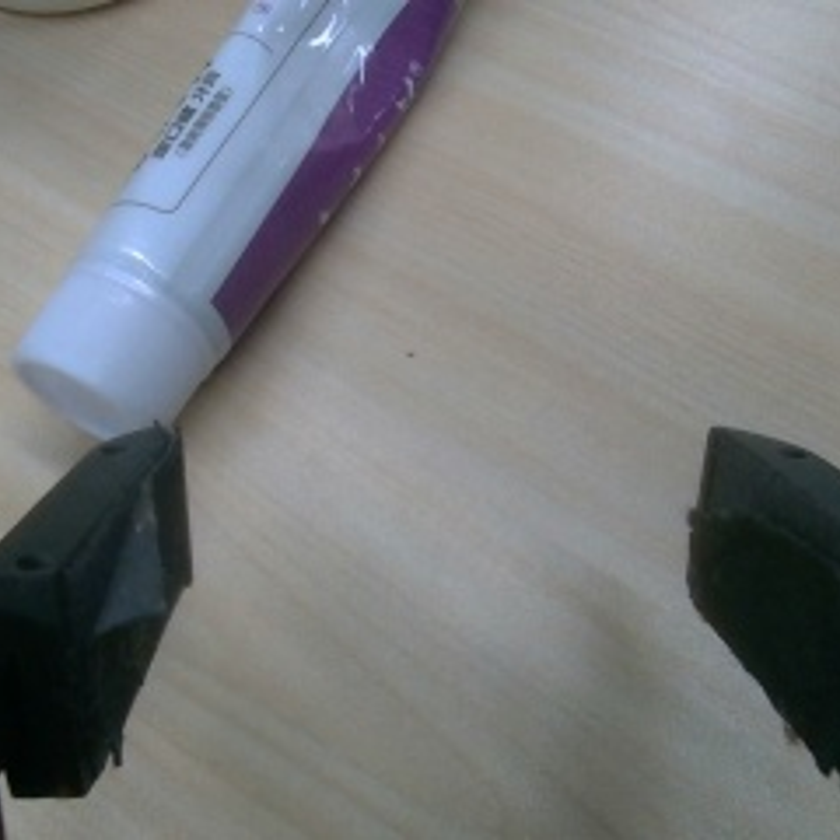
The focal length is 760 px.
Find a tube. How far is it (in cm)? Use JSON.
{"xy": [295, 103], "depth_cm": 14.3}
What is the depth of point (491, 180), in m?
0.17
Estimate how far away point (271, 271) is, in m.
0.14
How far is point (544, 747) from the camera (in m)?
0.12
